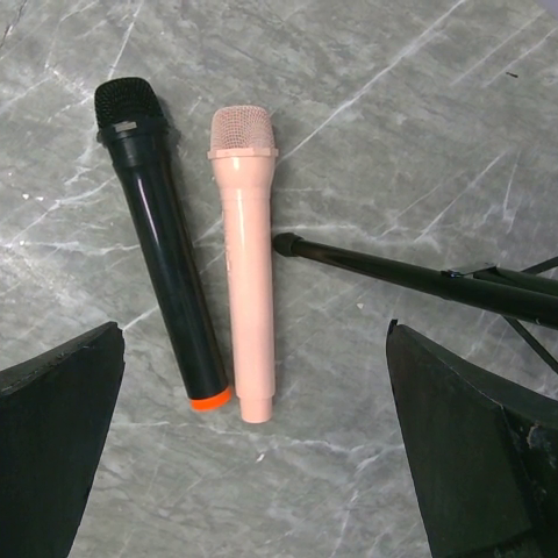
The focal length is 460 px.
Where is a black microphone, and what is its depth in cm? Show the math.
Position in the image: (134, 124)
Edge pixels: (115, 79), (227, 400)
Apparent size = sqrt((227 - 115)^2 + (400 - 79)^2) = 340 px
True size: about 24.0 cm
Distance = focal length * true size / apparent size = 460 * 24.0 / 340 = 32.5 cm
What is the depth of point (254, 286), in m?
0.33
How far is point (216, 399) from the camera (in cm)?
34.5
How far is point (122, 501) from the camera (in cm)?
38.3
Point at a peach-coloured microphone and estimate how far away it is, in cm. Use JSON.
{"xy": [242, 154], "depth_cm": 30.4}
